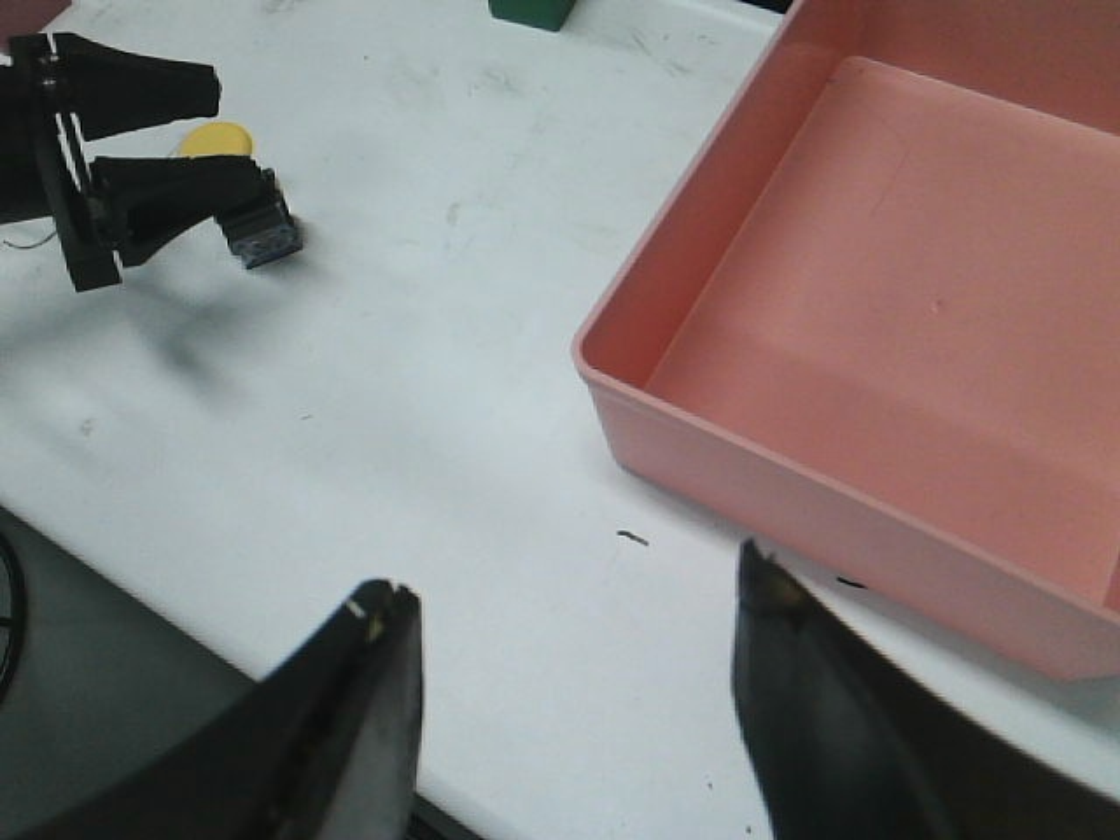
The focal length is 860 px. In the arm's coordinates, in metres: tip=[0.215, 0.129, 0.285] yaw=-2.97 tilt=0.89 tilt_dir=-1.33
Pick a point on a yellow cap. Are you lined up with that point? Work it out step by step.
Yellow cap: pixel (216, 139)
Spot straight below the gripper: (631, 812)
Gap right in the image ~ -0.185 m
Gap up in the image ~ 0.298 m
Image right, in the arm's axes = (cos(yaw), sin(yaw)) = (cos(-2.97), sin(-2.97)) = (-0.985, -0.171)
Image up, in the arm's axes = (-sin(yaw), cos(yaw)) = (0.171, -0.985)
Move = gap right * image right + gap up * image up = -0.185 * (-0.985, -0.171) + 0.298 * (0.171, -0.985) = (0.233, -0.262) m
New position = tip + move = (0.215, 0.129) + (0.233, -0.262) = (0.448, -0.133) m
Distance to move = sqrt(0.233**2 + (-0.262)**2) = 0.351 m
Lined up (within 0.02 m)? 0.351 >= 0.02, so no
